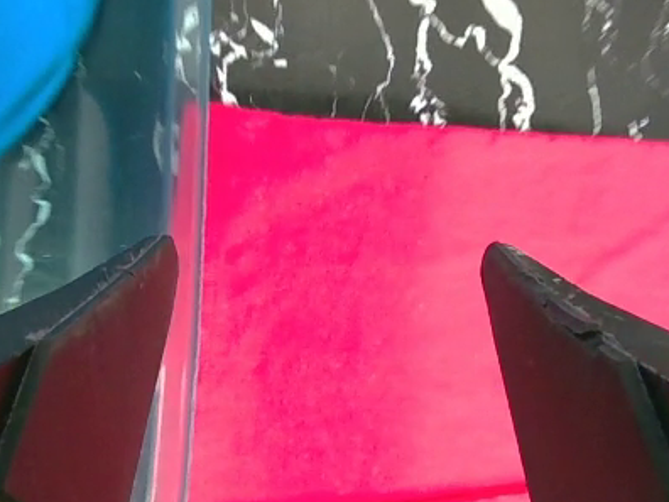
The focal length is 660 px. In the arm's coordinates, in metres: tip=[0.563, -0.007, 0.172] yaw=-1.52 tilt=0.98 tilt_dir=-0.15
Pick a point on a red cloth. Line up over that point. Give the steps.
Red cloth: pixel (353, 445)
Spot straight below the gripper: (233, 238)
Offset right in the picture ≈ 0.059 m
Offset up in the picture ≈ -0.097 m
Picture right, in the arm's axes = (cos(yaw), sin(yaw)) = (cos(-1.52), sin(-1.52)) = (0.051, -0.999)
Picture up, in the arm's axes = (-sin(yaw), cos(yaw)) = (0.999, 0.051)
Move = offset right · picture right + offset up · picture up = 0.059 · (0.051, -0.999) + (-0.097) · (0.999, 0.051) = (-0.094, -0.064) m
Target = tip + move = (0.563, -0.007) + (-0.094, -0.064) = (0.469, -0.071) m
Length of the move = √((-0.094)² + (-0.064)²) = 0.114 m
Lined up already (within 0.02 m)? 0.114 ≥ 0.02, so no
